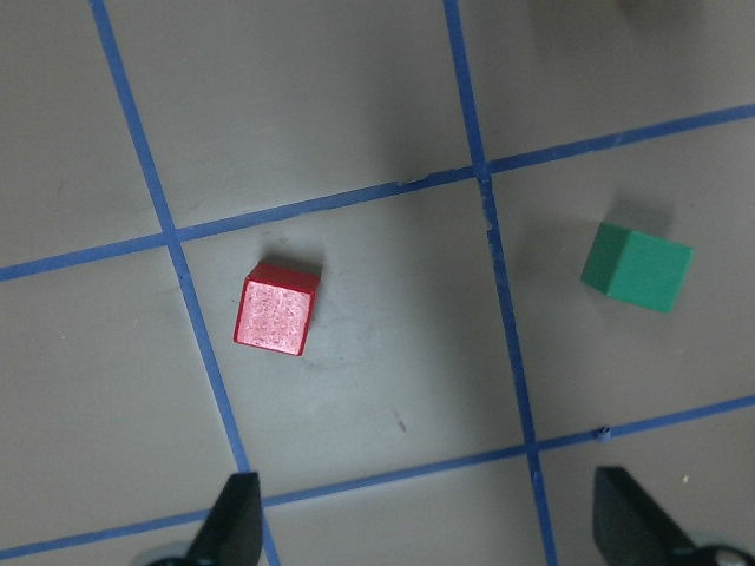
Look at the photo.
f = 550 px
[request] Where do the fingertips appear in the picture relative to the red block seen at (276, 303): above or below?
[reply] In the picture, the fingertips are below the red block seen at (276, 303).
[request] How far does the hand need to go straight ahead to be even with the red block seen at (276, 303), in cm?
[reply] Approximately 22.3 centimetres.
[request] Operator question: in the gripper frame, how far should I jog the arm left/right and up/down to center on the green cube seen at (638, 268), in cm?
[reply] In the end effector's frame, pointing the fingers straight at the green cube seen at (638, 268) calls for a shift of 16.4 centimetres right and 4.4 centimetres up.
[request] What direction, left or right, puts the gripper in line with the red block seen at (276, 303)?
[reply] Left, no doubt.
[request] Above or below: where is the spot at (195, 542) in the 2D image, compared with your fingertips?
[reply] The spot at (195, 542) appears below the fingertips in the 2D image.
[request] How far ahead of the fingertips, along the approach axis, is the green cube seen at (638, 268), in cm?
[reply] The green cube seen at (638, 268) is 22.4 centimetres ahead.
